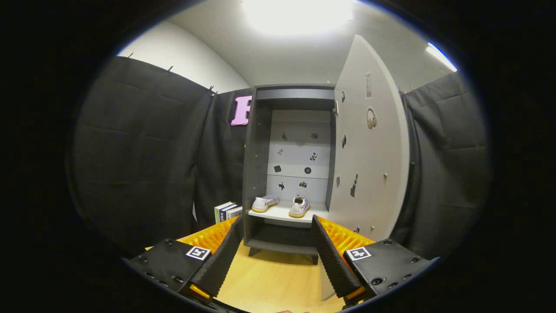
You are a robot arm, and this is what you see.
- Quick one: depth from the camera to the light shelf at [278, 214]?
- 54.3 centimeters
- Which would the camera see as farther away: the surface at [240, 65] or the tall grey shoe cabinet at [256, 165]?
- the surface at [240, 65]
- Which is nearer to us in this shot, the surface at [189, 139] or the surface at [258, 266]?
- the surface at [258, 266]
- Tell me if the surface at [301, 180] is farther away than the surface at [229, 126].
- no
